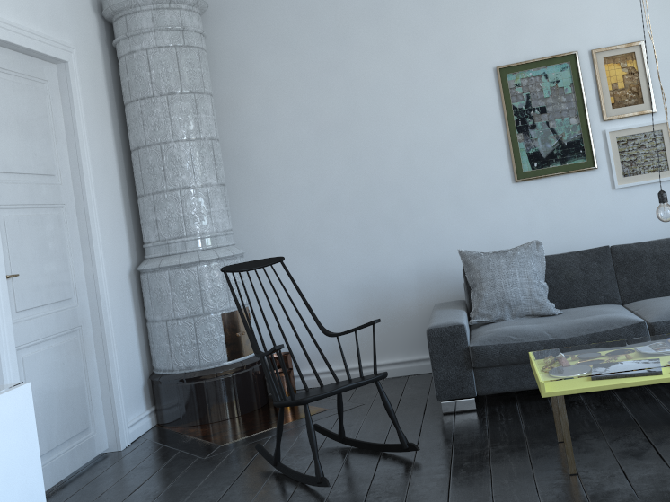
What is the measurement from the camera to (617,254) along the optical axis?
196 inches

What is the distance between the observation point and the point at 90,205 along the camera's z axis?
483cm

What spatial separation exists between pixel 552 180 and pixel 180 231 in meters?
2.53

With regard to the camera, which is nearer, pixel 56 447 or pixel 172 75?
pixel 56 447

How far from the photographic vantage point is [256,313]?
5.79 m

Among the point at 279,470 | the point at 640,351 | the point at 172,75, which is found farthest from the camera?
the point at 640,351

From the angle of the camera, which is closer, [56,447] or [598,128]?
[56,447]

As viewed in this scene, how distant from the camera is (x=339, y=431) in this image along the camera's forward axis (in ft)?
13.6

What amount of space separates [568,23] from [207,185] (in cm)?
270

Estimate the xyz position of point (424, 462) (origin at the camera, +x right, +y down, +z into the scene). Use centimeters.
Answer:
(41, 96, 371)

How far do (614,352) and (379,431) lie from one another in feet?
24.4

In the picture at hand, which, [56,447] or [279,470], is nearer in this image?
[279,470]

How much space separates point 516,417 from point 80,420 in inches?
94.7

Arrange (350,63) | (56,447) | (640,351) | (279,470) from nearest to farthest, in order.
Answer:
1. (279,470)
2. (56,447)
3. (350,63)
4. (640,351)

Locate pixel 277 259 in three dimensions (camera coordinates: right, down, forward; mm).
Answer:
(-316, 46, 4371)

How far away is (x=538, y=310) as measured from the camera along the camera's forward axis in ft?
15.5

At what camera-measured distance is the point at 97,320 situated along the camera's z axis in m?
4.84

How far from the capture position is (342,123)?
18.3 ft

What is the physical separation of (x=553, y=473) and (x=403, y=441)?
2.55 feet

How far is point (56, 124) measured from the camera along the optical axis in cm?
470

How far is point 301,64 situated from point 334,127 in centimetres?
52

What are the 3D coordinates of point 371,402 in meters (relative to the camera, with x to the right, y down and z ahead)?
(0.23, 0.93, 5.01)

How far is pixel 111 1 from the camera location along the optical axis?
516 cm
